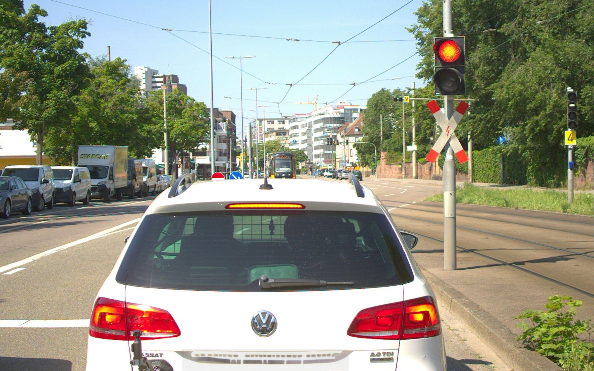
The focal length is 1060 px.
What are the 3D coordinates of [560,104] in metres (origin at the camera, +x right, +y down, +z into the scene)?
(12.79, -3.71, 51.16)

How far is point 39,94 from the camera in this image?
56.1 m

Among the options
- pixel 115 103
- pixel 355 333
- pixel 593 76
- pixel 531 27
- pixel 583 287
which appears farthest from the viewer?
pixel 115 103

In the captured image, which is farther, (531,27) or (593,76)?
(531,27)

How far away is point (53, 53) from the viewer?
183 feet

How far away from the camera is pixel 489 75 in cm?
5906

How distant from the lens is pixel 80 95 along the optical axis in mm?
56316

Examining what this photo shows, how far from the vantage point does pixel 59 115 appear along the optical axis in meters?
54.6

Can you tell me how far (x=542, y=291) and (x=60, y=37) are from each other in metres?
47.8

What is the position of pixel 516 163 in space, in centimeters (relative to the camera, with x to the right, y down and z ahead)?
(1418, -117, 6801)

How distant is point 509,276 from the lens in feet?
43.0

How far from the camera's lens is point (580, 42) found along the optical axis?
171 ft

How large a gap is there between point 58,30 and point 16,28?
2425cm

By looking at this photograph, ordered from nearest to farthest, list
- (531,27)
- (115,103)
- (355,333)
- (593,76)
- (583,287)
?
(355,333) → (583,287) → (593,76) → (531,27) → (115,103)

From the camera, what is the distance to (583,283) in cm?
1226

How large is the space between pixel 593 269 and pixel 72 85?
44.7 metres

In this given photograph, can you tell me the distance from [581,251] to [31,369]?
1096 cm

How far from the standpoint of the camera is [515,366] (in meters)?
7.94

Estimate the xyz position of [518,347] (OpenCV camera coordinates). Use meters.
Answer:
(1.73, 1.28, 8.21)

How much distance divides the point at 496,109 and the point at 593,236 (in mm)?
41817

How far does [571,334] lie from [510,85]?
1898 inches

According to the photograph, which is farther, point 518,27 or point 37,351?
point 518,27
